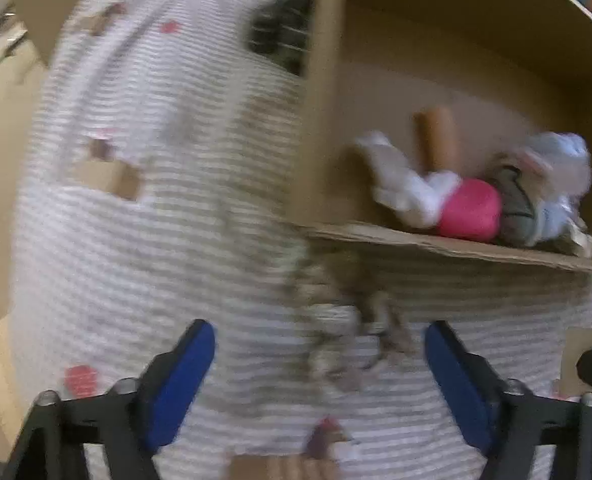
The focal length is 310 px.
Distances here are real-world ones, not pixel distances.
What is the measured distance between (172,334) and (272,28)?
235mm

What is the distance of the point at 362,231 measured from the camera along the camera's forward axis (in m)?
0.102

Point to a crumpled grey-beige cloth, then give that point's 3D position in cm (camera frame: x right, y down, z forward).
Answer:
(349, 328), at (2.6, 4.4, 14.6)

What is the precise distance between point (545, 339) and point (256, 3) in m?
0.405

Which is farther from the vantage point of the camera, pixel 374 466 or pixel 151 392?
pixel 374 466

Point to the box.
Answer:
[328, 96]

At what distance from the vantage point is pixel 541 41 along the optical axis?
15.4 cm

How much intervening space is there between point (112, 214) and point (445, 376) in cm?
19.0

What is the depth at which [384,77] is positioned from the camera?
19.5 cm

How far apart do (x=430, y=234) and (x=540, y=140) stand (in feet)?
0.388

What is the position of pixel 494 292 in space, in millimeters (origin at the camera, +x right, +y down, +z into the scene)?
(130, 35, 173)

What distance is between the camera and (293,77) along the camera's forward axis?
218mm

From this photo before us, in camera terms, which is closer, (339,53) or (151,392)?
(151,392)

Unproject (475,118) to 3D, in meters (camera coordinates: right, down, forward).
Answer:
(0.139, -0.096, 0.201)

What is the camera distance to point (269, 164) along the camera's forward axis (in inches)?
7.64

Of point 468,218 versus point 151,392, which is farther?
point 468,218

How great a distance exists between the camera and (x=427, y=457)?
14.2cm

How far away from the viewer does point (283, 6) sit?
19.8 centimetres

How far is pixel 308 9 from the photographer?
0.639 ft
